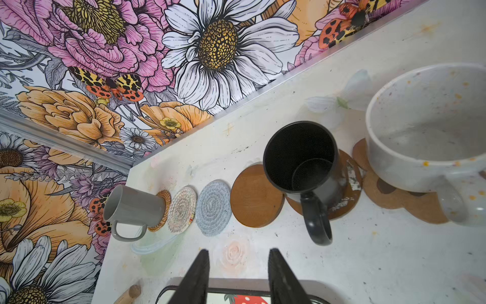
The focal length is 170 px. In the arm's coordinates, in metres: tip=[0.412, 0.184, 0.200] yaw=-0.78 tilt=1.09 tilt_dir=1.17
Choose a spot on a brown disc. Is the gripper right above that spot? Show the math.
Brown disc: at (257, 200)
Spot straight below the gripper: (317, 258)
Gap right in the image ≈ -0.081 m
Gap up in the image ≈ 0.087 m
Image right, in the arm's axes = (cos(yaw), sin(yaw)) = (cos(-0.78), sin(-0.78)) = (0.711, -0.703)
Image up, in the arm's axes = (-sin(yaw), cos(yaw)) = (0.703, 0.711)
Move = gap right * image right + gap up * image up = -0.081 * (0.711, -0.703) + 0.087 * (0.703, 0.711) = (0.004, 0.119) m
New position = tip + move = (0.412, 0.184) + (0.004, 0.119) = (0.416, 0.303) m
Distance to move = sqrt(0.004^2 + 0.119^2) = 0.119 m
Lined up (within 0.02 m)? 0.119 >= 0.02, so no
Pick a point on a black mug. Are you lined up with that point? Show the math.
Black mug: at (302, 168)
Spot straight below the gripper: (317, 258)
Gap right in the image ≈ 0.008 m, after correcting for the viewing angle (in raw pixels, the point is left of the landing spot)
Gap up in the image ≈ 0.118 m
Image right, in the arm's axes = (cos(yaw), sin(yaw)) = (cos(-0.78), sin(-0.78)) = (0.711, -0.703)
Image up, in the arm's axes = (-sin(yaw), cos(yaw)) = (0.703, 0.711)
Move = gap right * image right + gap up * image up = 0.008 * (0.711, -0.703) + 0.118 * (0.703, 0.711) = (0.089, 0.078) m
New position = tip + move = (0.412, 0.184) + (0.089, 0.078) = (0.501, 0.262) m
Distance to move = sqrt(0.089^2 + 0.078^2) = 0.118 m
Lined up (within 0.02 m)? 0.118 >= 0.02, so no
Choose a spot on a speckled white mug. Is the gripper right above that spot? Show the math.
Speckled white mug: at (426, 113)
Spot straight below the gripper: (317, 258)
Gap right in the image ≈ 0.150 m
Gap up in the image ≈ 0.129 m
Image right, in the arm's axes = (cos(yaw), sin(yaw)) = (cos(-0.78), sin(-0.78)) = (0.711, -0.703)
Image up, in the arm's axes = (-sin(yaw), cos(yaw)) = (0.703, 0.711)
Move = gap right * image right + gap up * image up = 0.150 * (0.711, -0.703) + 0.129 * (0.703, 0.711) = (0.197, -0.014) m
New position = tip + move = (0.412, 0.184) + (0.197, -0.014) = (0.609, 0.170) m
Distance to move = sqrt(0.197^2 + (-0.014)^2) = 0.197 m
Lined up (within 0.02 m)? 0.197 >= 0.02, so no
